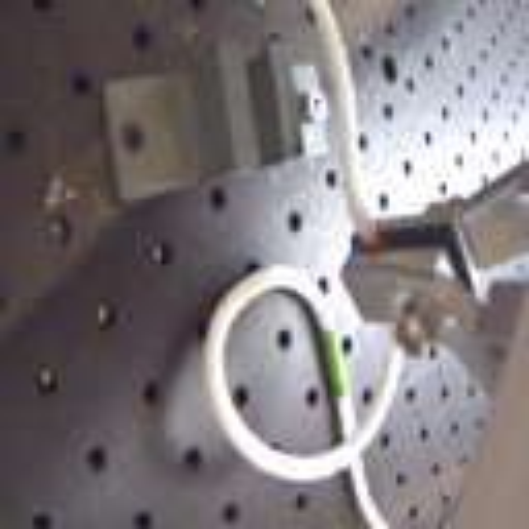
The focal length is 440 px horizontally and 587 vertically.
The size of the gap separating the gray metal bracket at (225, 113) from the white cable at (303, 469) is 1.1 in.
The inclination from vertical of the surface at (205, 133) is 1 deg.
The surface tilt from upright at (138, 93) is 88 deg.
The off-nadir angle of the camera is 35 deg.
